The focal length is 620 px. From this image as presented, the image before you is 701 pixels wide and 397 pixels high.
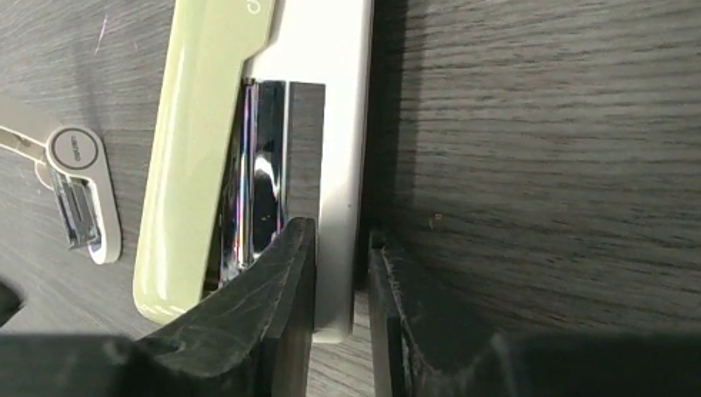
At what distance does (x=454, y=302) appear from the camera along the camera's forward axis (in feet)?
0.316

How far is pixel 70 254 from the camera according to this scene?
1.175ft

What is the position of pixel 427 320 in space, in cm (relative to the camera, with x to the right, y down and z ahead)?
(1.1, 1.7, 8.8)

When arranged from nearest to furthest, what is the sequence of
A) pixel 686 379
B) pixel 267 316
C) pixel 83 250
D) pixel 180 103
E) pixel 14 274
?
pixel 686 379
pixel 267 316
pixel 180 103
pixel 83 250
pixel 14 274

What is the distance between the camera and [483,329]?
8.7 cm

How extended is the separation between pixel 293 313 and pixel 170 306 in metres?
0.051

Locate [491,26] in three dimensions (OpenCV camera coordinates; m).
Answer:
(0.029, -0.035, 0.123)

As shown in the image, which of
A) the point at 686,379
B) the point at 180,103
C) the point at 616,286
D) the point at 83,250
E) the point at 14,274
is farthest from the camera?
the point at 14,274

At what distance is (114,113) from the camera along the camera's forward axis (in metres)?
0.285

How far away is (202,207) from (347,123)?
0.037 meters

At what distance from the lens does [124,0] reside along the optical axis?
10.34 inches

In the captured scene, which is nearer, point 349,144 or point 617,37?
point 617,37

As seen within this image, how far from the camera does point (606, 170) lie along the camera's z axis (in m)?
0.109

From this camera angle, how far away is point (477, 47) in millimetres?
127

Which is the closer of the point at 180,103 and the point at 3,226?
the point at 180,103

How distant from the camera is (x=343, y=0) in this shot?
12.4cm

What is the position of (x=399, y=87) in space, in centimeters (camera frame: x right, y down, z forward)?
(1.1, -2.6, 14.5)

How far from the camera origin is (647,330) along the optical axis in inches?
4.19

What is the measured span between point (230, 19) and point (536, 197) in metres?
0.071

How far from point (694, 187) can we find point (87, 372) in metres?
0.095

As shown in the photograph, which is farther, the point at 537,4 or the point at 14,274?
the point at 14,274

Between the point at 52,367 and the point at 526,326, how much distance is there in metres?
0.107

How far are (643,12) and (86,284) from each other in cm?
31.9
